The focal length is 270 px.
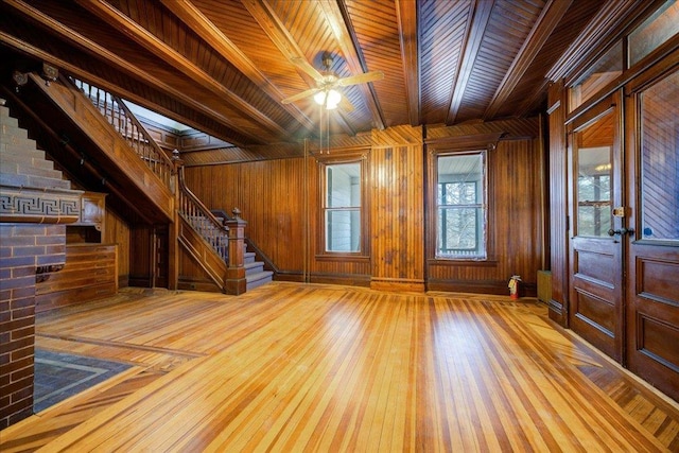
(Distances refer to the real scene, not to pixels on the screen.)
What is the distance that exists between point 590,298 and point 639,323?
2.02ft

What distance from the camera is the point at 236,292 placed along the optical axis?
451 cm

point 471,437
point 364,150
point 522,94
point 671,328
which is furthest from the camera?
point 364,150

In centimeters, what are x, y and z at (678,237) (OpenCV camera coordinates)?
(228, 7, 182)

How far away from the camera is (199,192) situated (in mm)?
6426

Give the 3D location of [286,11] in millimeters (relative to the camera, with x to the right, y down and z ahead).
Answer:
(-441, -1810, 2264)

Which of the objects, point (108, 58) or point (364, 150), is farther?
point (364, 150)

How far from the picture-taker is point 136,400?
5.69ft

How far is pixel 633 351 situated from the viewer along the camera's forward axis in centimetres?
210

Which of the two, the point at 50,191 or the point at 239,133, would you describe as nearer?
the point at 50,191

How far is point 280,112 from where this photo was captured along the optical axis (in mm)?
4434

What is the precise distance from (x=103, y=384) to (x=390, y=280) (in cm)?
395

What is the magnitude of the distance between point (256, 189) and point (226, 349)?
4080 millimetres

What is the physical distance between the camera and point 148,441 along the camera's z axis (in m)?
1.40

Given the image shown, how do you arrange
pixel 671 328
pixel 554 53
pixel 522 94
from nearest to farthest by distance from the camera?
pixel 671 328 → pixel 554 53 → pixel 522 94

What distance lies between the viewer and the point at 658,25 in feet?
6.51

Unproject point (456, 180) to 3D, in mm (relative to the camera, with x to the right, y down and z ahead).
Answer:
(2941, -1144, 6758)

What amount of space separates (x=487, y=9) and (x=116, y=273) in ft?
20.0

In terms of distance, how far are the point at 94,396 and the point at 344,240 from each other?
16.8 feet

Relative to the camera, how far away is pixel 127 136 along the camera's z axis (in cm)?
462

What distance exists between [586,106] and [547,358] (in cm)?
242

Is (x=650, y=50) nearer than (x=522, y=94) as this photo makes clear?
Yes

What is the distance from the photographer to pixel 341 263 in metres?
5.41
